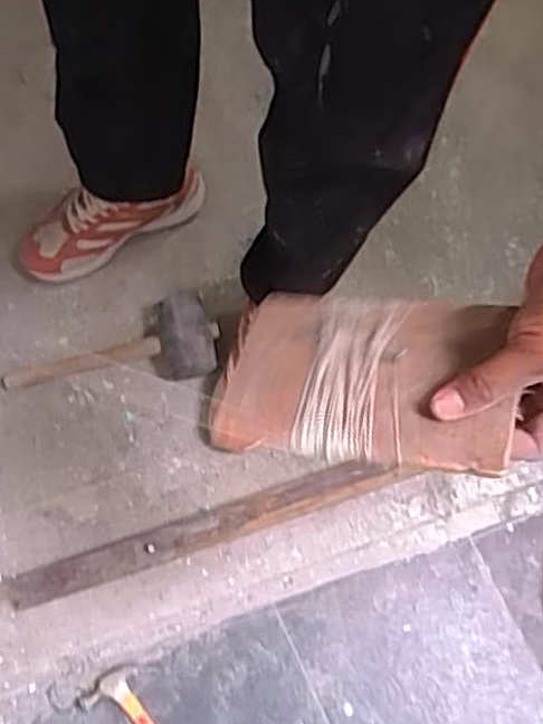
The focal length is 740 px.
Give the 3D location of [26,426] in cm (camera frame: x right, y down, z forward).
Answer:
(-34.5, 9.2, 100.9)

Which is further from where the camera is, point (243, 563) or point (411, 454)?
point (243, 563)

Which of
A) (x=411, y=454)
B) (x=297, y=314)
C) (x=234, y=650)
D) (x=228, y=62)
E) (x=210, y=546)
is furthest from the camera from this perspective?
(x=228, y=62)

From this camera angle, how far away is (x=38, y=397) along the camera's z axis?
102.9 cm

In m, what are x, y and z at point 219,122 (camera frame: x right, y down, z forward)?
(-0.087, -0.368, 1.222)

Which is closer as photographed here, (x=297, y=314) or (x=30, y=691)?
(x=297, y=314)

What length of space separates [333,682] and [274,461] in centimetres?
34.9

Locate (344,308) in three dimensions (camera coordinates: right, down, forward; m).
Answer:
(0.048, -0.033, 0.515)

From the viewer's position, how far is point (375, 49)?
1.950ft

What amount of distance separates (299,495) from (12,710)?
52.7 cm

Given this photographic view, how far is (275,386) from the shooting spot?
0.484 meters

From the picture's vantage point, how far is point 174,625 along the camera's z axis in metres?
1.059

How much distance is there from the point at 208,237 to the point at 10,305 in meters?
0.311

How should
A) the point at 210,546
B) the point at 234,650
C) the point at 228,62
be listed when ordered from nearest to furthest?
1. the point at 210,546
2. the point at 234,650
3. the point at 228,62

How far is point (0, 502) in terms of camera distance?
0.976 meters

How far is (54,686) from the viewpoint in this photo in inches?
39.98

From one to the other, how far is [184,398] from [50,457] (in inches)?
8.12

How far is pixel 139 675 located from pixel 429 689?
43.5 cm

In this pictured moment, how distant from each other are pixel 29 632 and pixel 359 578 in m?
0.498

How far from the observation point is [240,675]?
105.1 cm

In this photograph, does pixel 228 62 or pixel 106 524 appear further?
pixel 228 62

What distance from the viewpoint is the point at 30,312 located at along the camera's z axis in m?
1.082

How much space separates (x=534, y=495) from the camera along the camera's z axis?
1178 millimetres
